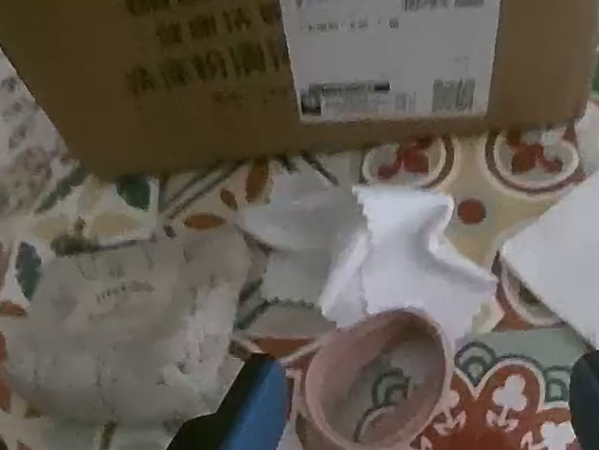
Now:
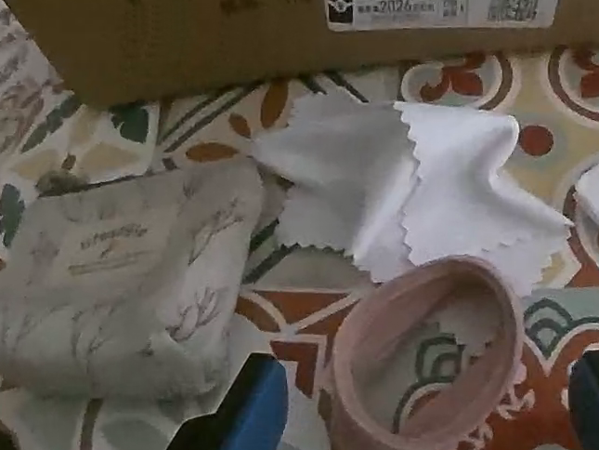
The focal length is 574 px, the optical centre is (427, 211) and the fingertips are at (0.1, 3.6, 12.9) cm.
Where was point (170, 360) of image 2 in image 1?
[176, 389]
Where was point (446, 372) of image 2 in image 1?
[395, 398]
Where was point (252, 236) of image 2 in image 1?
[240, 293]
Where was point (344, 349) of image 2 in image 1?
[314, 380]
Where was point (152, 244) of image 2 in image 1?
[159, 298]
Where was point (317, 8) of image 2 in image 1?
[291, 103]
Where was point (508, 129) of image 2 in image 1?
[445, 206]
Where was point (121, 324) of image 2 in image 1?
[136, 362]
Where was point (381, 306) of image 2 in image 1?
[344, 347]
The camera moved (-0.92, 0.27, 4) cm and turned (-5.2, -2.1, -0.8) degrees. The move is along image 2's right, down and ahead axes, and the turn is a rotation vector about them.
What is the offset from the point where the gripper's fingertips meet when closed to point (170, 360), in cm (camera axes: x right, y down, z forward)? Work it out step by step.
In image 1: (176, 389)
Lens distortion: too large to triangulate
Estimated depth: about 12.2 cm
Right of the camera: about -6.0 cm
Down from the camera: about 3.5 cm
From the fingertips = (right, down, depth) - fingertips = (-6.0, 3.5, 12.2) - (0.1, 3.6, 12.9) = (-6.1, -0.1, -0.7) cm
Would the fingertips close on that exact spot? no
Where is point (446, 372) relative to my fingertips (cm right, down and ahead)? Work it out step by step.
In image 1: (395, 398)
Lens distortion: small
Without the rotation = (395, 398) rotated by (5.2, 2.1, 0.8) degrees = (414, 341)
Parallax in x = 414 - 446 = -32 px
Pixels from centre = 414 - 427 = -13 px
Depth = (focal length * move right - pixels from centre * move ahead) / parallax = (574 * (-0.92) - (-13) * 4) / (-32) = (-528.08 - (-52)) / (-32) = -476.08 / (-32) = 14.9 cm
Right of the camera = (x - centre x) * depth / focal length = (446 - 427) * 14.9 / 574 = 0.5 cm
Down from the camera = (y - centre y) * depth / focal length = (372 - 211) * 14.9 / 574 = 4.2 cm
From the fingertips = (right, down, depth) - fingertips = (0.5, 4.2, 14.9) - (0.1, 3.6, 12.9) = (0.4, 0.6, 2.0) cm
Would the fingertips close on that exact spot? no
